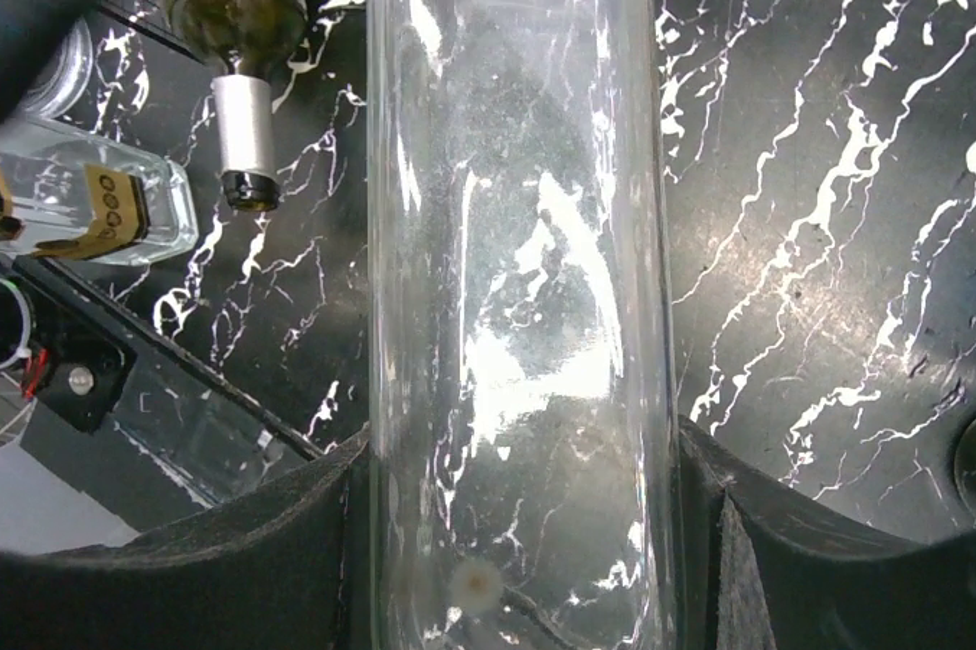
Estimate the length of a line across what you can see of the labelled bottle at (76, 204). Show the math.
True size ≈ 7.2 cm
Opposite edges: (72, 258), (83, 132)
Size in the image = √((83 − 72)² + (258 − 132)²) = 126 px
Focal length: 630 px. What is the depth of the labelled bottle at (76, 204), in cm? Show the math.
Distance = focal length × true size ÷ size in the image = 630 × 7.2 ÷ 126 = 36.0 cm
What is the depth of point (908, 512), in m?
0.324
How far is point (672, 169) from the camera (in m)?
0.345
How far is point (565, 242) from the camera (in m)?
0.123
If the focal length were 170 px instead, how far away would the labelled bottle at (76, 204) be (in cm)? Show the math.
Distance = focal length × true size ÷ size in the image = 170 × 7.2 ÷ 126 = 9.7 cm
